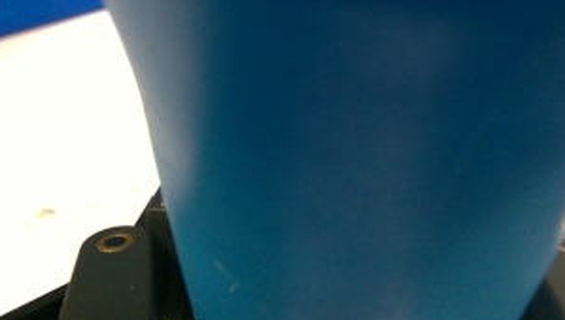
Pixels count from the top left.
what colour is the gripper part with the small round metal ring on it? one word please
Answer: black
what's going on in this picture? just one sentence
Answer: a smooth blue object, maybe a cup or similar container, fills most of the view up close, with black gripper parts at the lower edges and a bright white surface on the left.
Identify the one closer to the camera: the spot at 165,292 or the spot at pixel 365,139.
Answer: spot at pixel 365,139
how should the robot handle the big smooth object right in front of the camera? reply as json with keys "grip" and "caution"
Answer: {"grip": "close the fingers evenly on opposite sides with gentle, steady pressure", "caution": "the surface looks smooth so it could slip, and if it's a hollow container, squeezing hard could dent it or spill what's inside"}
In three-dimensional space, how far apart are the spot at pixel 365,139 and the spot at 165,292? Report lengths in meters. Just the number.
Answer: 0.053
